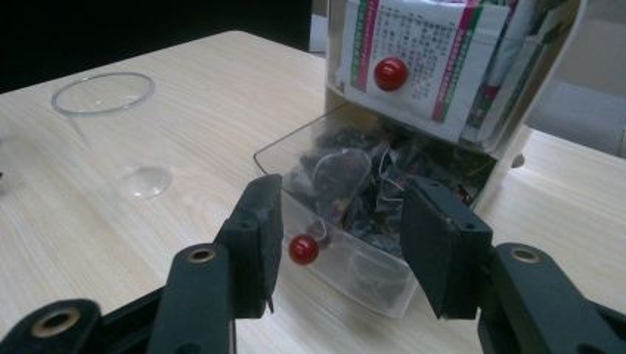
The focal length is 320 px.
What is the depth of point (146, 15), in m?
0.853
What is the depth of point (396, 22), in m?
0.162
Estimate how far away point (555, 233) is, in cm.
27.1
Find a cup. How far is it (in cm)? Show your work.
Location: (133, 164)
Edges: (100, 76), (121, 194)
Size in the image = √((121 - 100)² + (194 - 76)²) = 120 px
True size ≈ 10.0 cm
Depth = focal length · true size / size in the image = 320 · 10.0 / 120 = 26.7 cm
